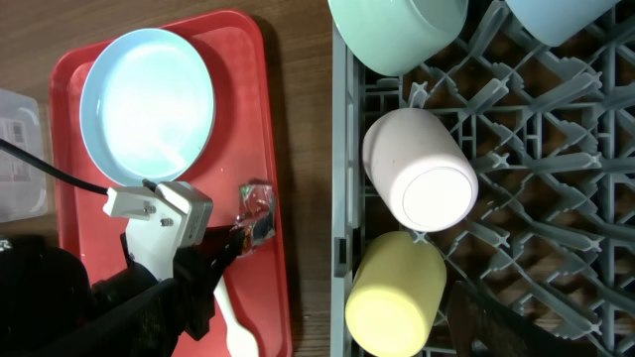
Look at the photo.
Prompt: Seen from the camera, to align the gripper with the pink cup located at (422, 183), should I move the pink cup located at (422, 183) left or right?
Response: left

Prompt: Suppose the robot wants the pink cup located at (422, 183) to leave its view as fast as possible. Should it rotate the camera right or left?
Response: left

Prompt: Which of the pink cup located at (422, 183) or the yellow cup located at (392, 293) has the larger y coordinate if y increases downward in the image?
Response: the yellow cup

